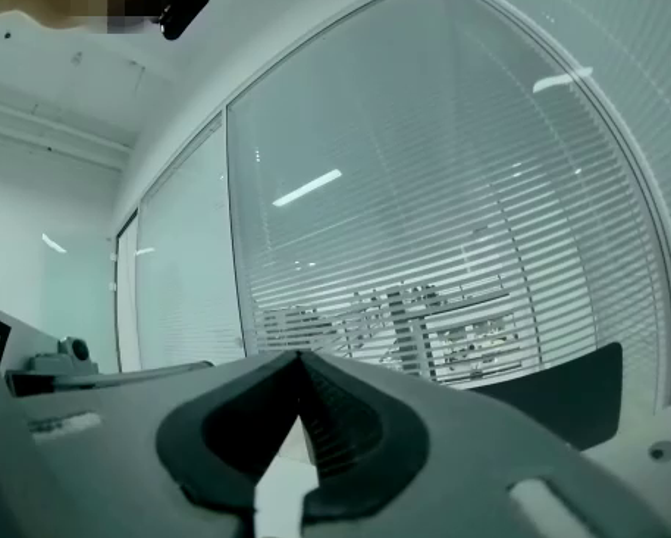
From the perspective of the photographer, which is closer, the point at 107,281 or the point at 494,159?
the point at 494,159

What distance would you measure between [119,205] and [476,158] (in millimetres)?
2783

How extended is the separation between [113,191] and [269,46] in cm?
234.0

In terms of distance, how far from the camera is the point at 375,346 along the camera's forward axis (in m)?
0.55

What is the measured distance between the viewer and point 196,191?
3.069 ft

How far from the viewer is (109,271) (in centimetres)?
155.1

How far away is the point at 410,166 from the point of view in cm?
52.8

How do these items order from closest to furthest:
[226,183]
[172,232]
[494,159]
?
[494,159], [226,183], [172,232]

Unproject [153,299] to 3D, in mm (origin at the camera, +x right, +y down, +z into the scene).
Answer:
(-1069, 209, 1065)

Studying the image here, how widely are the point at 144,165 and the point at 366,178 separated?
1.92 metres

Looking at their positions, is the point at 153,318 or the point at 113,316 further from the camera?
the point at 113,316

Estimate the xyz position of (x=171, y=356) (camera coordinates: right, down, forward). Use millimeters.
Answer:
(-831, 481, 941)

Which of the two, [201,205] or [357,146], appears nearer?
[357,146]

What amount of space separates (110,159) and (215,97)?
192.5 cm

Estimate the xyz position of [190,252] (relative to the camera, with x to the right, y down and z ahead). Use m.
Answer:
(-0.684, -0.068, 0.911)

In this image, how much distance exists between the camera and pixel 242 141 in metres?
0.81

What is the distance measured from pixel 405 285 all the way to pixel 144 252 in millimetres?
1596

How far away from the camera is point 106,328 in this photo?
1453mm

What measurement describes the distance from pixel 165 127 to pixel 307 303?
1.81 metres

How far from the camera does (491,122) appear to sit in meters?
0.43

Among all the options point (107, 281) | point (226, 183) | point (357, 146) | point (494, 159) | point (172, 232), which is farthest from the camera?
point (107, 281)

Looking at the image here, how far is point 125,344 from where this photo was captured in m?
1.34

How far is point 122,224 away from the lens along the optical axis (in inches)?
57.61
